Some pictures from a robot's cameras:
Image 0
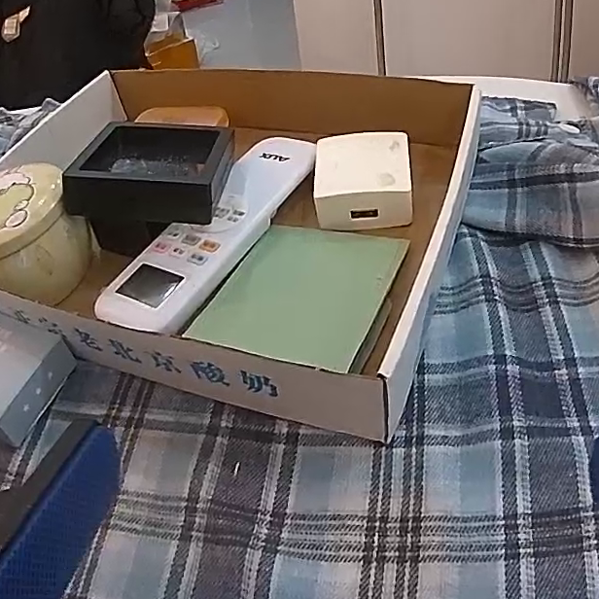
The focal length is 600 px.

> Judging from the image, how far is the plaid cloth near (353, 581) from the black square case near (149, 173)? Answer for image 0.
approximately 19.3 cm
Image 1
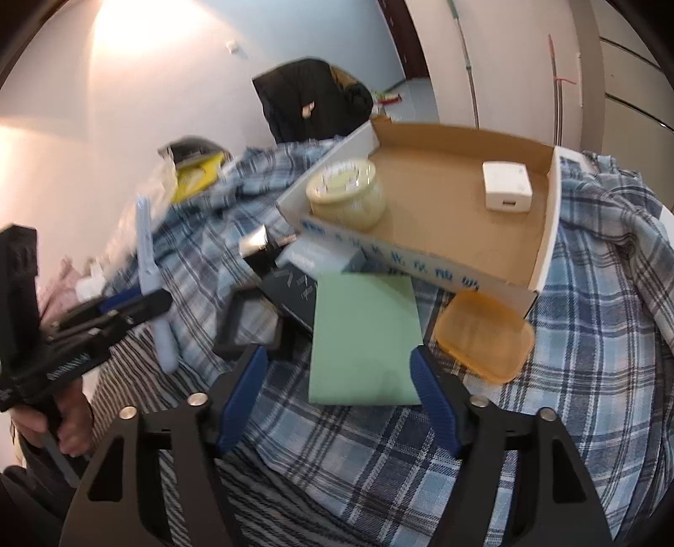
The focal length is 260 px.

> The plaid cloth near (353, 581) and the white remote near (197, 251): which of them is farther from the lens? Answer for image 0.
the white remote
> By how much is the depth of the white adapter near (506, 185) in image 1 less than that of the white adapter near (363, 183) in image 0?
8.7 cm
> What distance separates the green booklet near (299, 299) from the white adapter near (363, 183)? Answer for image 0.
approximately 6.4 cm
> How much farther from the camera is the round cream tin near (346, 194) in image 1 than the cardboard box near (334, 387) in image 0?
3.0 cm
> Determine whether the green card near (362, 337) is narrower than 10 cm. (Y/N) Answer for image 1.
Y
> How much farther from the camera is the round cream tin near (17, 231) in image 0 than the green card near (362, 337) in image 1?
7.1 cm
